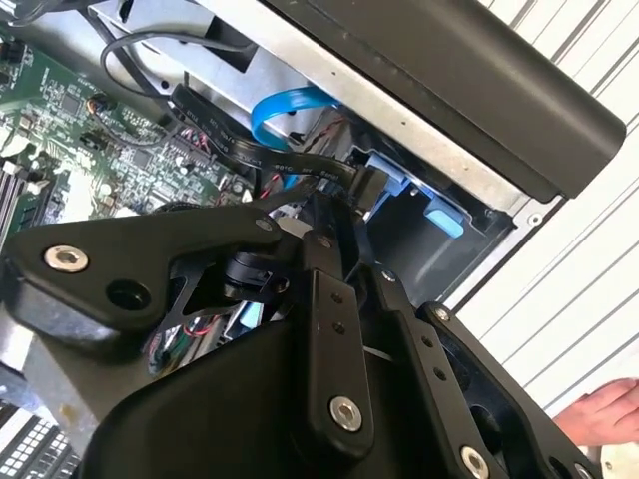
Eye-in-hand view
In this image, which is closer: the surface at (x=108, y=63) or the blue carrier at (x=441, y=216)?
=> blue carrier at (x=441, y=216)
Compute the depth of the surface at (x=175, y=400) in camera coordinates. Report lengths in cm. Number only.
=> 6.2
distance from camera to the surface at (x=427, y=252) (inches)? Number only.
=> 8.2
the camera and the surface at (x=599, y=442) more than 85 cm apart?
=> No
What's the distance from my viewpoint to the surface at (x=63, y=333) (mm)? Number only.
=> 65
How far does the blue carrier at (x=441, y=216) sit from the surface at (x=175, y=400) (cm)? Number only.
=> 12.2
